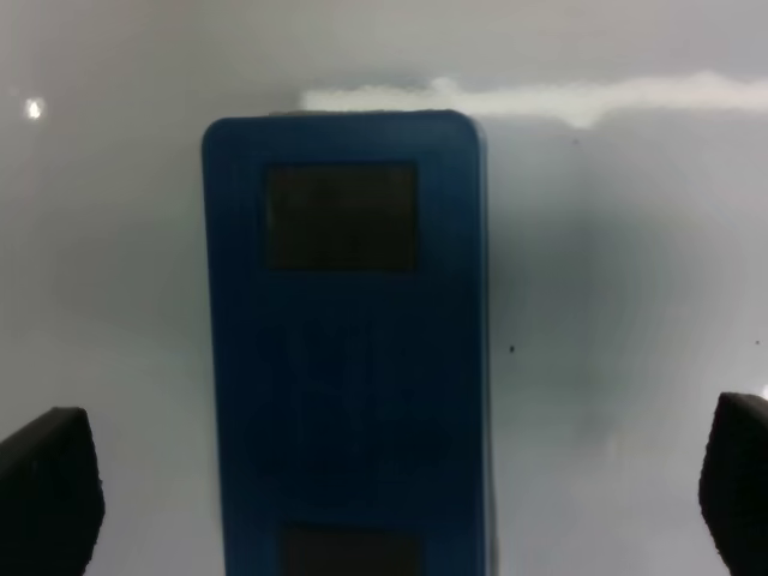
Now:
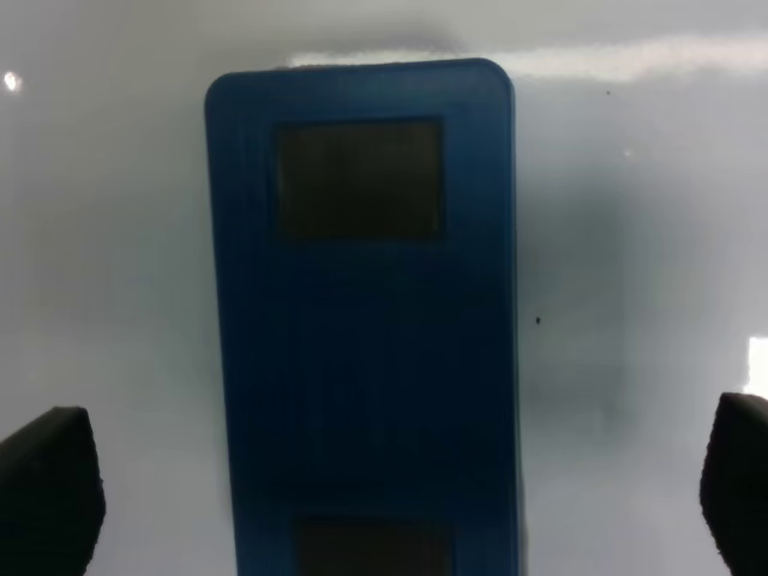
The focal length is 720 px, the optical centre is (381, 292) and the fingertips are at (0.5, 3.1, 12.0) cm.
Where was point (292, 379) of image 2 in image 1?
[274, 397]
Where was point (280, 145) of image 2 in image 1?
[268, 183]
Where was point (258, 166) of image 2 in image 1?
[248, 201]
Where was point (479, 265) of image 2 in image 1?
[448, 293]
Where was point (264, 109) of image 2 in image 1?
[255, 151]
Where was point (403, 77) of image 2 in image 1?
[383, 125]
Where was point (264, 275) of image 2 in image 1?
[251, 300]
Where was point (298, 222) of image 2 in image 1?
[283, 252]
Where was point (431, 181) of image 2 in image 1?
[407, 219]
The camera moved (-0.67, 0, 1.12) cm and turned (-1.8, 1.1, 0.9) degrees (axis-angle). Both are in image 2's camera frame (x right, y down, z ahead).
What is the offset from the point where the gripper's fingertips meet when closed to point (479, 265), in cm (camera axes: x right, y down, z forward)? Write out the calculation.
In image 1: (448, 293)
Lens distortion: small
Without the rotation = (448, 293) rotated by (1.8, -1.1, -0.9) degrees = (434, 269)
Disparity in x = 434 − 479 = -45 px
Pixels from centre = 434 − 381 = 53 px
Depth = (focal length × move right − pixels from centre × move ahead) / disparity = (720 × (-0.67) − 53 × 1.12) / (-45) = (-482.4 − 59.36) / (-45) = -541.76 / (-45) = 12.0 cm
Right of the camera = (x − centre x) × depth / focal length = (479 − 381) × 12.0 / 720 = 1.6 cm
Down from the camera = (y − centre y) × depth / focal length = (265 − 292) × 12.0 / 720 = -0.5 cm
Offset = (right, down, depth) − fingertips = (1.6, -0.5, 12.0) − (0.5, 3.1, 12.0) = (1.1, -3.6, 0.0) cm
Between the fingers? no
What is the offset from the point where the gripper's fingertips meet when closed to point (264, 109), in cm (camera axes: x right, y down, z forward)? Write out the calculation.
In image 1: (255, 151)
Lens distortion: small
Without the rotation = (255, 151) rotated by (1.8, -1.1, -0.9) degrees = (237, 129)
Disparity in x = 237 − 264 = -27 px
Pixels from centre = 237 − 381 = -144 px
Depth = (focal length × move right − pixels from centre × move ahead) / disparity = (720 × (-0.67) − (-144) × 1.12) / (-27) = (-482.4 − (-161.28)) / (-27) = -321.12 / (-27) = 11.9 cm
Right of the camera = (x − centre x) × depth / focal length = (264 − 381) × 11.9 / 720 = -1.9 cm
Down from the camera = (y − centre y) × depth / focal length = (109 − 292) × 11.9 / 720 = -3.0 cm
Offset = (right, down, depth) − fingertips = (-1.9, -3.0, 11.9) − (0.5, 3.1, 12.0) = (-2.4, -6.1, -0.1) cm
Between the fingers? no
